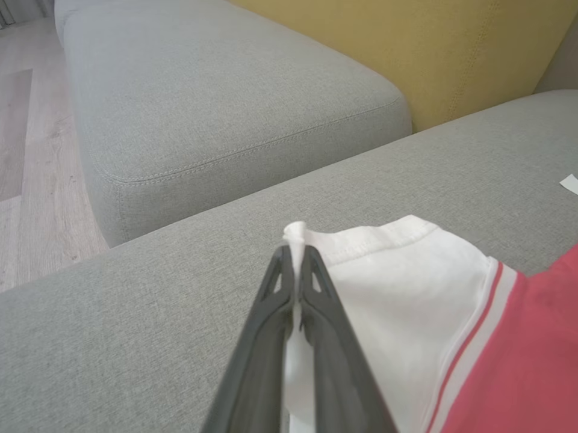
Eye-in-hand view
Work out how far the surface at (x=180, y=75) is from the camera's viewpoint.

Roughly 51.1 centimeters

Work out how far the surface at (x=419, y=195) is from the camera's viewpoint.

Roughly 27.6 centimeters

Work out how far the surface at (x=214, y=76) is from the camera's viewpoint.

Roughly 50.9 centimeters

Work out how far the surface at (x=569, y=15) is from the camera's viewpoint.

Roughly 51.3 centimeters

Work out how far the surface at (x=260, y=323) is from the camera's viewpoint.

Roughly 7.1 centimeters

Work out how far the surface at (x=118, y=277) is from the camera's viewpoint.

Roughly 23.4 centimeters

